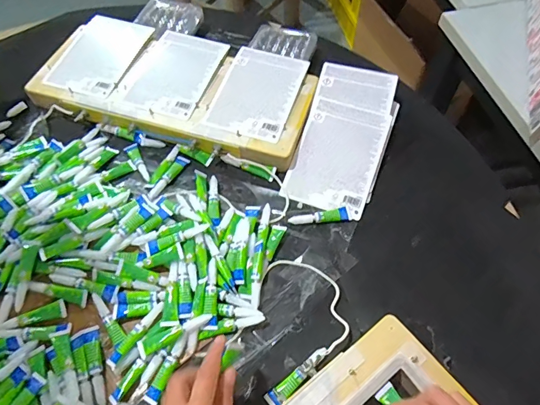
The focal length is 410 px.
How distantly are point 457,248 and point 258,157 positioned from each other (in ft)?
0.957

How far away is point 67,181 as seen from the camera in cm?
55.0

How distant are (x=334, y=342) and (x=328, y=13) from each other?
2.005 meters

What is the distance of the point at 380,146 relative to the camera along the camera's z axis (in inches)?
22.65

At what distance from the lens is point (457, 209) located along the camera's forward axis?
55.9 cm

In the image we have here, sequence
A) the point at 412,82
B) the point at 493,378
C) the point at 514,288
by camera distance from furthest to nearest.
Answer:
the point at 412,82 → the point at 514,288 → the point at 493,378

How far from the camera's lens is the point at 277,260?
512 millimetres

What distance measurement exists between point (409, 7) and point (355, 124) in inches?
39.14

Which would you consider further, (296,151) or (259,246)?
(296,151)

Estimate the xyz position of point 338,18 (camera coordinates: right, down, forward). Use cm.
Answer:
(33.6, -90.1, 198.9)

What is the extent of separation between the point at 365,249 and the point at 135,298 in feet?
0.944

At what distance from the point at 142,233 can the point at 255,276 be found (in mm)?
152

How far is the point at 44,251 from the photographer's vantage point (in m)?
0.488

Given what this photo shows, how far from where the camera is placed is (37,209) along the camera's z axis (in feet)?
1.702

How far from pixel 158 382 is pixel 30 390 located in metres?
0.129

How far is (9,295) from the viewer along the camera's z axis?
46.8 centimetres

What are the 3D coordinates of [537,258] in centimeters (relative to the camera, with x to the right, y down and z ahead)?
(34.6, 7.3, 52.7)

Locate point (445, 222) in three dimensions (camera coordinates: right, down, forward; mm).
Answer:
(237, 27, 547)

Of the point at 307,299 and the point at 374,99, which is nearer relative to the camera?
the point at 307,299

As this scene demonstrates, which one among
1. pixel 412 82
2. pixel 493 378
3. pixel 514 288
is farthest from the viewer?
pixel 412 82

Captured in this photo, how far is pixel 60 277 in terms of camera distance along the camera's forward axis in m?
0.483

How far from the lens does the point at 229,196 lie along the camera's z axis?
22.14 inches
